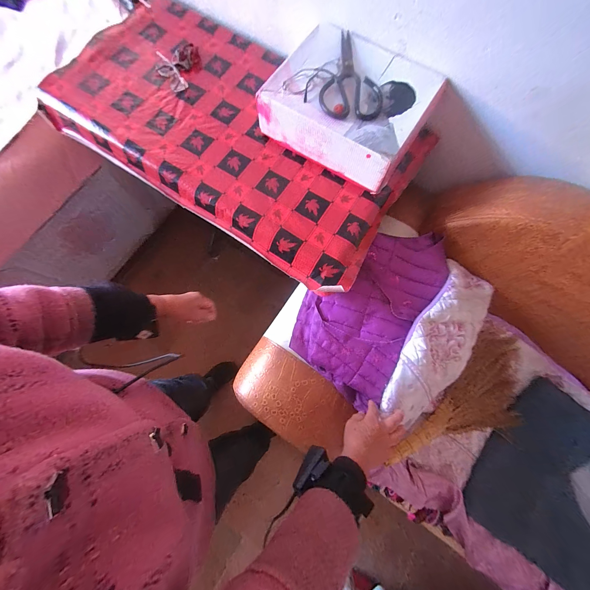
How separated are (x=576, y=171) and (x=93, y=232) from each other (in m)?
1.438

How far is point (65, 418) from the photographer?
18.9 cm

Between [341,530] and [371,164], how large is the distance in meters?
0.563

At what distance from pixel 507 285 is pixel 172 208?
127.1 cm

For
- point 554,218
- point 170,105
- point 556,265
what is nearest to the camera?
point 554,218

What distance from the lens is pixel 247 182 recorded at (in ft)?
1.785

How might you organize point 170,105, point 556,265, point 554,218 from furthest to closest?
1. point 170,105
2. point 556,265
3. point 554,218

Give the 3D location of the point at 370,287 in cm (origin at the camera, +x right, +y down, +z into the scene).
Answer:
(17.7, -1.7, 59.2)

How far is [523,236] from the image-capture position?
535 millimetres

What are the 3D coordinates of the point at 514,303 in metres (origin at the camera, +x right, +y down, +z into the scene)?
(0.582, 0.021, 0.669)

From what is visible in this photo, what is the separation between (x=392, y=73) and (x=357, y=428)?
27.51 inches

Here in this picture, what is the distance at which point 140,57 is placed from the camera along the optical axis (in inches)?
24.43

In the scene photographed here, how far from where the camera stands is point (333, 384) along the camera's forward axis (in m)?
0.564

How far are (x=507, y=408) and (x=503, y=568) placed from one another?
421 millimetres

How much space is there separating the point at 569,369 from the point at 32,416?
3.744 feet

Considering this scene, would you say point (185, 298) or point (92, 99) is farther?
point (92, 99)

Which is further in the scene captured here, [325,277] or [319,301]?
[319,301]

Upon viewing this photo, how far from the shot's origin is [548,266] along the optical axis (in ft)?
1.818

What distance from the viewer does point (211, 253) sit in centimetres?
123.9

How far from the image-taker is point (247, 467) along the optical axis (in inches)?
27.51

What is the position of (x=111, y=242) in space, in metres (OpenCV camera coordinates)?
(-0.775, -0.224, 1.068)

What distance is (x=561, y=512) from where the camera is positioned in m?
0.659

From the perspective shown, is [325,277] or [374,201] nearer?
[325,277]
